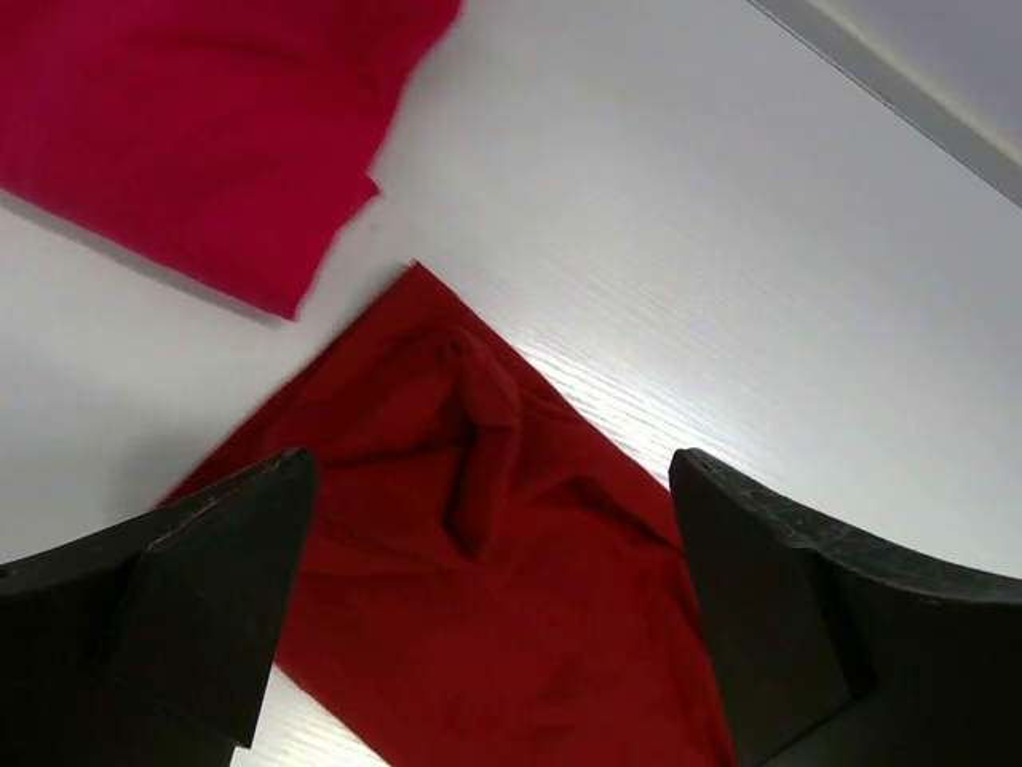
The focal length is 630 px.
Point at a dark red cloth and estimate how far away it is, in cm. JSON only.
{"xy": [495, 603], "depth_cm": 24.8}
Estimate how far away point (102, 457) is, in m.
0.222
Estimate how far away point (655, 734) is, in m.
0.258
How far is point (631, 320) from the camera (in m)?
0.282
